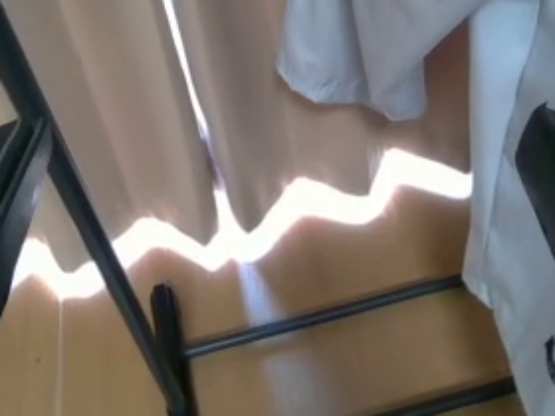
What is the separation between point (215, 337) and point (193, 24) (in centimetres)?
41.9

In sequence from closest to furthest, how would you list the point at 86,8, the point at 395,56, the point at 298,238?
1. the point at 395,56
2. the point at 86,8
3. the point at 298,238

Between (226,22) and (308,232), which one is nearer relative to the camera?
(226,22)

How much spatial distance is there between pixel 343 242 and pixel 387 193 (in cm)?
10.4

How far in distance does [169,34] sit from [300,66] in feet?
0.494

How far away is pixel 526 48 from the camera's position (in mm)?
482

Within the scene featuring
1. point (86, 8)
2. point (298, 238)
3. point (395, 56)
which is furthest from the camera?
point (298, 238)

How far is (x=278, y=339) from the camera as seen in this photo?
0.874 metres

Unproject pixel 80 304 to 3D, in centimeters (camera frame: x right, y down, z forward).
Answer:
(-29.0, 13.9, 93.6)

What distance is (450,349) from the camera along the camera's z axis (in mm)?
839

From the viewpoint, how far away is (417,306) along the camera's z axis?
34.63 inches

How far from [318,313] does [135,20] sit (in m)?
0.450

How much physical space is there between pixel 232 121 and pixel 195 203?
6.02 inches

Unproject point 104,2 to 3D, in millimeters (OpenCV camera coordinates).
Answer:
(-189, -223, 672)

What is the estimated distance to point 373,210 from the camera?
3.202 ft

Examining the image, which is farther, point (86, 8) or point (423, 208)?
point (423, 208)

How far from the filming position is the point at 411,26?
1.609ft

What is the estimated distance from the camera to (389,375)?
2.717 ft

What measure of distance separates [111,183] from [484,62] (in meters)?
0.571

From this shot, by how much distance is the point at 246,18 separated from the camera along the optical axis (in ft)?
2.336

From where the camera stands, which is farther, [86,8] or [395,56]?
[86,8]

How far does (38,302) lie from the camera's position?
0.945 m

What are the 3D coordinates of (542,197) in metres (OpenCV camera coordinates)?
(0.061, -0.003, 0.154)
